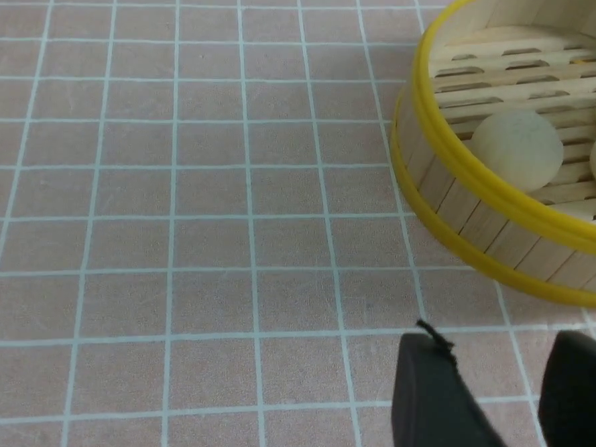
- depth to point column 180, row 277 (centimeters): 34.3
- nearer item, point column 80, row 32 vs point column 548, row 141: point column 548, row 141
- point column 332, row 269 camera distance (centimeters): 35.9
